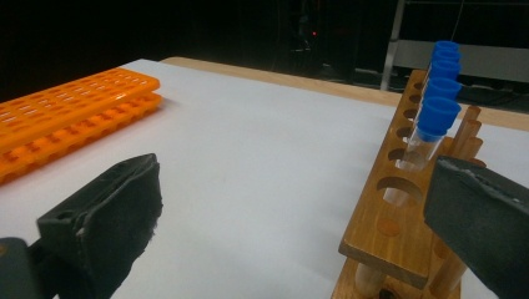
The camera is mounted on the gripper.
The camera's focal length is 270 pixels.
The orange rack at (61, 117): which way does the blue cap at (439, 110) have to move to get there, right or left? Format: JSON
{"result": "left"}
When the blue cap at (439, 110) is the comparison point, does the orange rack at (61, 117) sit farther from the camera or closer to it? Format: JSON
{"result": "farther"}
